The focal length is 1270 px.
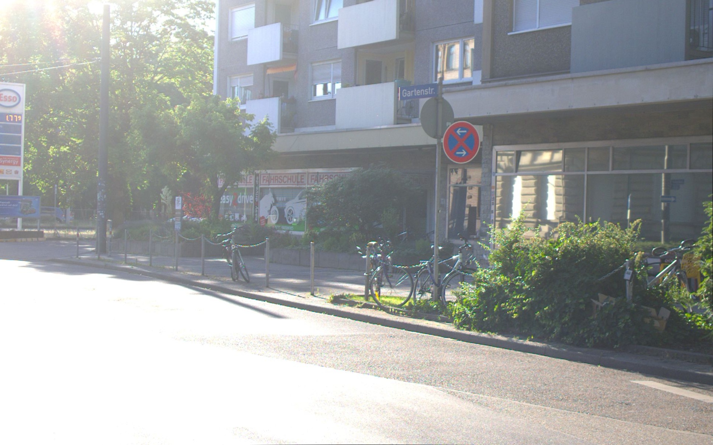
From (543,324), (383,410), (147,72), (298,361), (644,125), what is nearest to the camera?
(383,410)

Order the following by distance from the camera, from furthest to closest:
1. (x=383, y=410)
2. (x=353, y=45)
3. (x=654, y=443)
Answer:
1. (x=353, y=45)
2. (x=383, y=410)
3. (x=654, y=443)

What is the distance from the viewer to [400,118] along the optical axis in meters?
40.7

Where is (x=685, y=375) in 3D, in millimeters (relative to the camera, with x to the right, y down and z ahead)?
(3253, 1536, 12503)

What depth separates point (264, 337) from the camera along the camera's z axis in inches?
611

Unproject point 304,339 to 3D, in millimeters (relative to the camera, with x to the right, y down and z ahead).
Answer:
(-600, 1455, 15265)

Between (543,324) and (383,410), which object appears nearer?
(383,410)

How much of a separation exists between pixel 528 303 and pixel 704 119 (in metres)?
9.49

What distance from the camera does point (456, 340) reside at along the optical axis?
52.1ft

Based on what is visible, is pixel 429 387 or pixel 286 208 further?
pixel 286 208

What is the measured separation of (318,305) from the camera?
2082 centimetres

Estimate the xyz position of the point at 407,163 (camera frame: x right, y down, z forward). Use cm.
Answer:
(174, -177, 4145)

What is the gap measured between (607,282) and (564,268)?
1.92ft

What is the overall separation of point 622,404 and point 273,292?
523 inches

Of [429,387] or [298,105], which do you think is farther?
[298,105]

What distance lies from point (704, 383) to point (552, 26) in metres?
16.3

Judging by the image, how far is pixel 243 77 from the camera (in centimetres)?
5190

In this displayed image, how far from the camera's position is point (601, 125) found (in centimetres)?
2580

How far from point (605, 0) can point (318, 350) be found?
1417cm

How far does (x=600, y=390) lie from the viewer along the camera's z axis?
1135cm

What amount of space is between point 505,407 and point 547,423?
814 millimetres

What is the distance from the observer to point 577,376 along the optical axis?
1245 centimetres

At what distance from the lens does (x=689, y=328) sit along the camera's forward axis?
14.8 meters
